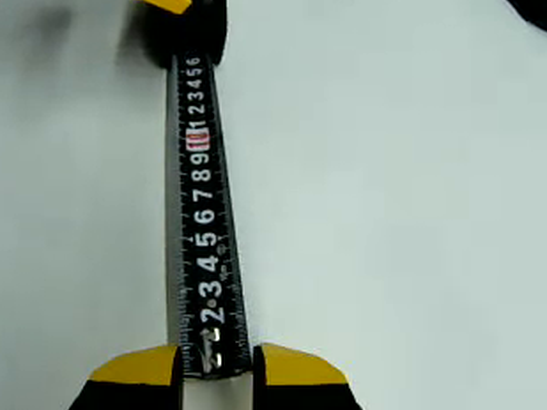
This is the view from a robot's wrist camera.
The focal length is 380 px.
1. In this image, is the tape measure at (208, 324) narrower than 0.01 m?
No
